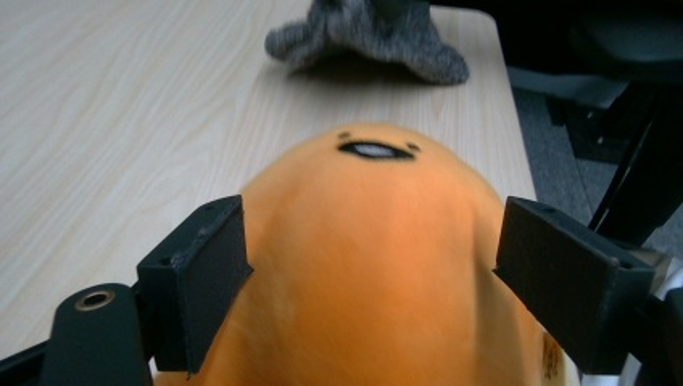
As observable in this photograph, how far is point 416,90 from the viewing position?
30.6 cm

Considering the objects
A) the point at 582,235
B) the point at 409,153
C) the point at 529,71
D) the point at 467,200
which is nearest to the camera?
the point at 582,235

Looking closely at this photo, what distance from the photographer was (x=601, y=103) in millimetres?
1332

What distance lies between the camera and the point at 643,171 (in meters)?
0.400

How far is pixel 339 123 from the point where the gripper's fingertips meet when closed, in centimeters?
17.6

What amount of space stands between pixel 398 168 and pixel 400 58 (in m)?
0.197

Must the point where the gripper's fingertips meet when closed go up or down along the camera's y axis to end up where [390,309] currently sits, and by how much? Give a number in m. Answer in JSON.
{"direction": "down", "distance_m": 0.021}

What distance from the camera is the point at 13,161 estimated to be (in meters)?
0.242

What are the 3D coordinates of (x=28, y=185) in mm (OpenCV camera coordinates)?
(-208, -5, 230)

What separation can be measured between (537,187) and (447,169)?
117.7 centimetres

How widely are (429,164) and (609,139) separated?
1.468 metres

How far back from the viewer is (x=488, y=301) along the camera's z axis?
83 millimetres

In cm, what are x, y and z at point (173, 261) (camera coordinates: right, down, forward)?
(-3.0, 1.2, 6.3)

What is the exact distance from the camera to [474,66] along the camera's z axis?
0.332 meters

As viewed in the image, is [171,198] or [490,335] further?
[171,198]

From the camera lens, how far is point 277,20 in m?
0.377

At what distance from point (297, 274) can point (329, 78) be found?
0.841 feet

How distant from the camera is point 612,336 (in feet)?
0.220

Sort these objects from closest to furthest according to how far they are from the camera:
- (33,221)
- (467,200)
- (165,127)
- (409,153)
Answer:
(467,200)
(409,153)
(33,221)
(165,127)

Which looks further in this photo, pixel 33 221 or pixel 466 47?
pixel 466 47

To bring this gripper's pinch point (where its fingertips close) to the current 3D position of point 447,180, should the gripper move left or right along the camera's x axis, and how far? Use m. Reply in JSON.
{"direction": "right", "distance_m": 0.023}

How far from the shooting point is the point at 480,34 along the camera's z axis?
372 mm

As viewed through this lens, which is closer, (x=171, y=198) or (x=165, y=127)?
(x=171, y=198)

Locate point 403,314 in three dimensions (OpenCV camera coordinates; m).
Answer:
(0.015, 0.030, 0.085)

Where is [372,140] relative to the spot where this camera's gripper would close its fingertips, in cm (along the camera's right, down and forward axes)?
(0.1, -2.6, 1.0)

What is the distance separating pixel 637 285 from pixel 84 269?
0.240 meters

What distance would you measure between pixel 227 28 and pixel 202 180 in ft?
0.690
